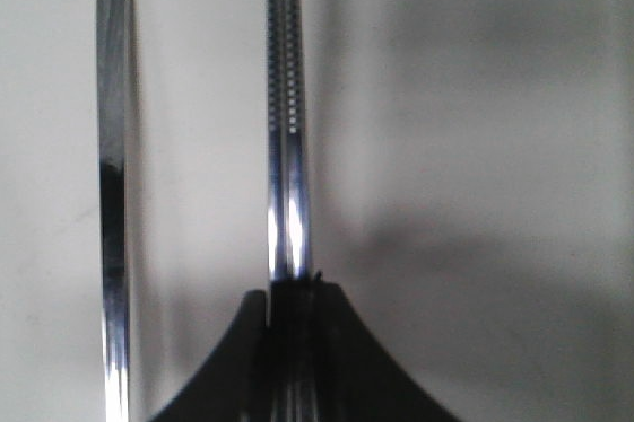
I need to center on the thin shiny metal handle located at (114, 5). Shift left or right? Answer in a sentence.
Compared with the jaws, the thin shiny metal handle located at (114, 5) is off to the left.
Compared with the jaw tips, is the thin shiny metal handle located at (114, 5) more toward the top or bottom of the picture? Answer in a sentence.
The thin shiny metal handle located at (114, 5) is closer to the top edge than the jaw tips.
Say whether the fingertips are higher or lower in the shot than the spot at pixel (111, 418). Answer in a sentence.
The fingertips are higher in the shot.
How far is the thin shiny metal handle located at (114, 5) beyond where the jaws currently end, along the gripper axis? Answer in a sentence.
To be level with the thin shiny metal handle located at (114, 5), the gripper must still advance 60 millimetres.
